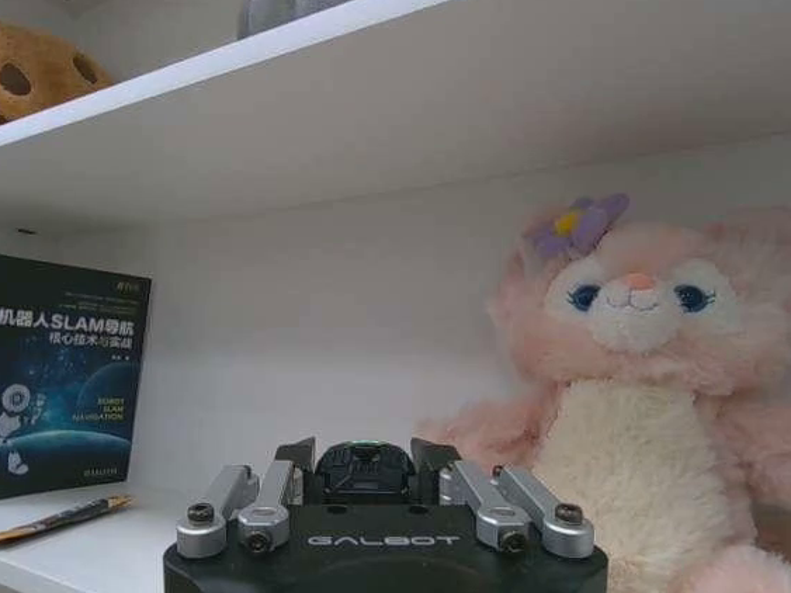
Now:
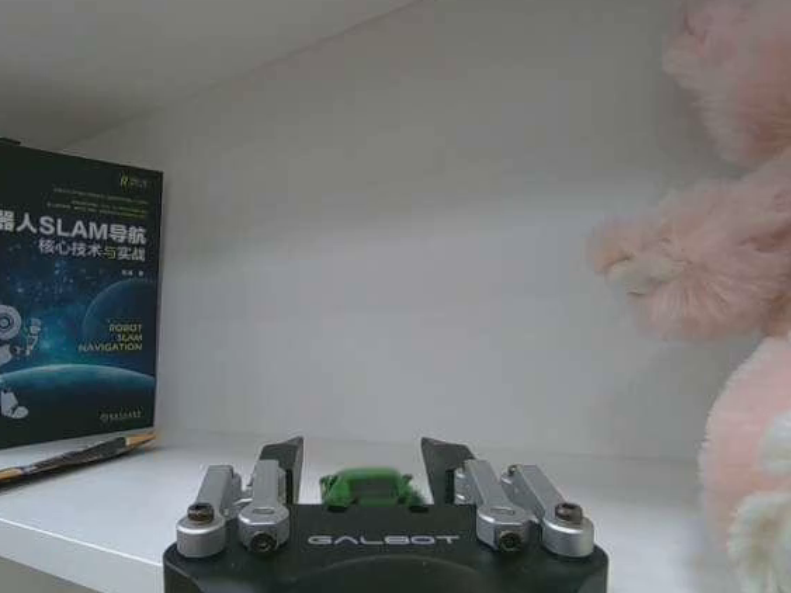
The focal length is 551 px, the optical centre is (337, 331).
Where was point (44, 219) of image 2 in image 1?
[55, 317]
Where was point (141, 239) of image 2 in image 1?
[129, 331]
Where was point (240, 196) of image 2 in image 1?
[212, 309]
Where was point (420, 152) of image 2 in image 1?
[344, 305]
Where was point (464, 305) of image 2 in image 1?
[365, 421]
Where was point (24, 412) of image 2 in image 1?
[25, 469]
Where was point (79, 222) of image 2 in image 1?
[82, 318]
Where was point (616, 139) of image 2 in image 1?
[468, 324]
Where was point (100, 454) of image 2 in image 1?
[89, 514]
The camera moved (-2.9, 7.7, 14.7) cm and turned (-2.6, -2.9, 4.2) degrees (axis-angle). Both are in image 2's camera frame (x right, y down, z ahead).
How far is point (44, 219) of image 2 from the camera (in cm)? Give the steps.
In image 1: (55, 317)
Lens distortion: small
Corrected for the turn = (55, 317) rotated by (2.6, 2.9, -4.2) degrees = (88, 312)
Shift in y = 312 - 219 = 93 px
Pixels from centre = 312 - 331 = -19 px
Depth = (focal length * move down - pixels from centre * move ahead) / shift = (551 * 7.7 - (-19) * 14.7) / 93 = (4242.7 - (-279.3)) / 93 = 4522 / 93 = 48.6 cm
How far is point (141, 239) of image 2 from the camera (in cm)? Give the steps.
In image 1: (129, 331)
Lens distortion: small
Corrected for the turn = (129, 331) rotated by (2.6, 2.9, -4.2) degrees = (160, 320)
Shift in y = 320 - 239 = 81 px
Pixels from centre = 320 - 331 = -11 px
Depth = (focal length * move down - pixels from centre * move ahead) / shift = (551 * 7.7 - (-11) * 14.7) / 81 = (4242.7 - (-161.7)) / 81 = 4404.4 / 81 = 54.4 cm
